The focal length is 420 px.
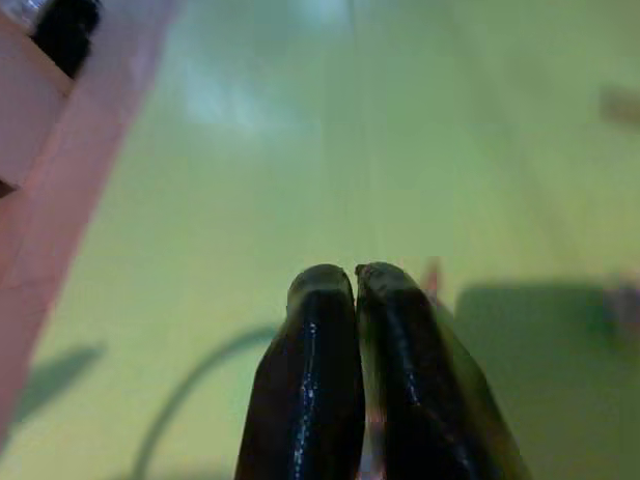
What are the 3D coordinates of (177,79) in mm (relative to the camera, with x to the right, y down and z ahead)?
(-103, -117, 302)

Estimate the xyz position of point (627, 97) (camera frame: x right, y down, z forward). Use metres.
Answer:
(0.118, -0.055, 0.158)

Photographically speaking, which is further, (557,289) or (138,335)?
(138,335)

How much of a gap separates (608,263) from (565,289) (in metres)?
0.01

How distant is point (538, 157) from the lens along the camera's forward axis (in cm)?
15.8

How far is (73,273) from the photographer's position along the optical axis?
21.9cm

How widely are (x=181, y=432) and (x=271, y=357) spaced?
0.10 metres

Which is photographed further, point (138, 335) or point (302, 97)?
point (302, 97)

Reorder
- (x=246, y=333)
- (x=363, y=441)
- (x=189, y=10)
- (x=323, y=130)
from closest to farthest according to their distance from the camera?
1. (x=363, y=441)
2. (x=246, y=333)
3. (x=323, y=130)
4. (x=189, y=10)

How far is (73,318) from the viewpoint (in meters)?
0.20

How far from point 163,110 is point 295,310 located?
0.25 m

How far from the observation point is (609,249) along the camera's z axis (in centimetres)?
13.0

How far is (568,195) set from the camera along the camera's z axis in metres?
0.14

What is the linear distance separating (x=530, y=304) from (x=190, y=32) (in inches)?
13.11

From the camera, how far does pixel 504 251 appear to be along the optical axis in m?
0.14

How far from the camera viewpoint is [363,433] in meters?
0.06

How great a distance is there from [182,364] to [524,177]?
149mm

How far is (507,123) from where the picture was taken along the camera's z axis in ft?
0.56

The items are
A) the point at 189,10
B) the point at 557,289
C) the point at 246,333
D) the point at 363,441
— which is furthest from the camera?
the point at 189,10

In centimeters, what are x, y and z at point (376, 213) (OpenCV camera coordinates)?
(2.3, -1.1, 17.0)

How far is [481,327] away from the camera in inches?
5.16

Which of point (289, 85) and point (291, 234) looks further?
point (289, 85)

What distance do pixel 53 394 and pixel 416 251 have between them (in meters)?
0.16
